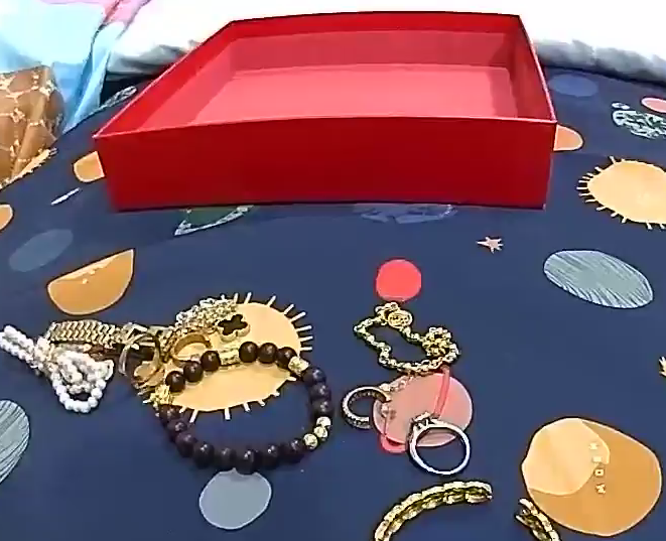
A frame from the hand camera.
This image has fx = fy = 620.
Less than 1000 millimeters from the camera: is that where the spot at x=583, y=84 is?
Yes
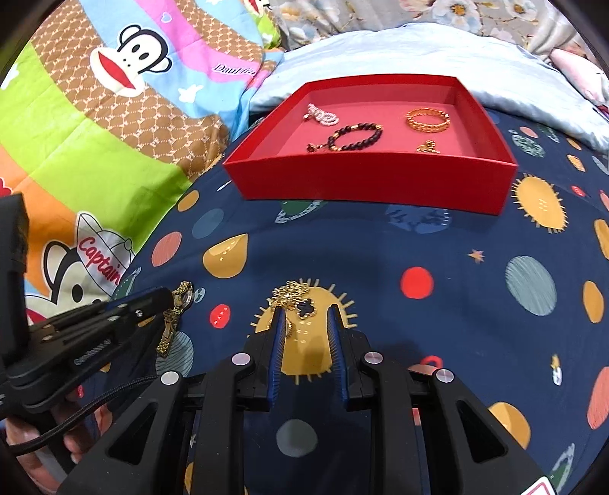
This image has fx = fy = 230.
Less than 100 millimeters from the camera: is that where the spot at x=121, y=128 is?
No
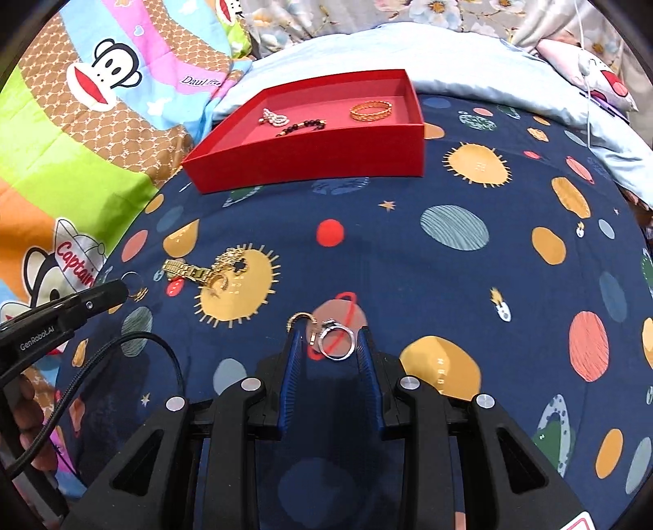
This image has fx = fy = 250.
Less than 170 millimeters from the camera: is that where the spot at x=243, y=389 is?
Yes
